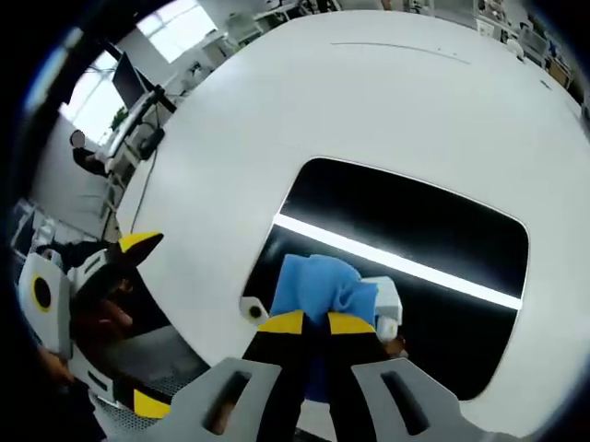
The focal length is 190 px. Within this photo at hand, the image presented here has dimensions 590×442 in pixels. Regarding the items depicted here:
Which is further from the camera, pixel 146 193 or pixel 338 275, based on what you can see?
pixel 146 193

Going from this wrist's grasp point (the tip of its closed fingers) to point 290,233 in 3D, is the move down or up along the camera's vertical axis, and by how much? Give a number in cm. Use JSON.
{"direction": "up", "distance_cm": 4.8}

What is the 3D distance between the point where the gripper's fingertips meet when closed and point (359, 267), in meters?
0.037

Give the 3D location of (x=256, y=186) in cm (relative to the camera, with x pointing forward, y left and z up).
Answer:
(19.5, 5.1, 3.9)

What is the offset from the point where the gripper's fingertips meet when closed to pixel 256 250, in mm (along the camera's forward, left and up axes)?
(42, 55, 31)

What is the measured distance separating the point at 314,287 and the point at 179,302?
181mm

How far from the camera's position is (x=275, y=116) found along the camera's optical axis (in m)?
0.230

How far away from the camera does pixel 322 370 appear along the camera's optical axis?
0.087m

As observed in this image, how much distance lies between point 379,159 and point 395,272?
10.0 cm

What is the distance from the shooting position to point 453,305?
3.94 inches

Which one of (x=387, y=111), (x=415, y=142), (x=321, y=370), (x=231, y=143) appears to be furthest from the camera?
(x=231, y=143)

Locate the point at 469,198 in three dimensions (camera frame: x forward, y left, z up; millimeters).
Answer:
(118, -136, 22)

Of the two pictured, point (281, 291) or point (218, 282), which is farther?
point (218, 282)

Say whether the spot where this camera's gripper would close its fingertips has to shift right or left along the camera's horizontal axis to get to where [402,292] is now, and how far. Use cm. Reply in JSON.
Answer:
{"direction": "right", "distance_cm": 5.6}

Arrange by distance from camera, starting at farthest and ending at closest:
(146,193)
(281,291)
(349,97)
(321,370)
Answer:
(146,193)
(349,97)
(281,291)
(321,370)

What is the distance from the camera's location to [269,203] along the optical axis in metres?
0.183

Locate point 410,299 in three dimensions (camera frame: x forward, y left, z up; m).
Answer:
(0.113, -0.073, -0.052)

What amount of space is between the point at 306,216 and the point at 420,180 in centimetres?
10.4

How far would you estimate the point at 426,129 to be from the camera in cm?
15.6

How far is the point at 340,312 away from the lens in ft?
0.336

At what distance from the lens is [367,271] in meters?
0.130

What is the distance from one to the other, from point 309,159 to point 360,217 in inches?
3.01

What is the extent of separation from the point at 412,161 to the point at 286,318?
16.1 centimetres

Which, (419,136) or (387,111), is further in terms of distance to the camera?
(387,111)

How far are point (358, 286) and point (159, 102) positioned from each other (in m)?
0.980

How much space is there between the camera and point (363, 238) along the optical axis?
13.9 cm

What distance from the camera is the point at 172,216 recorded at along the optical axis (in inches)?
9.19
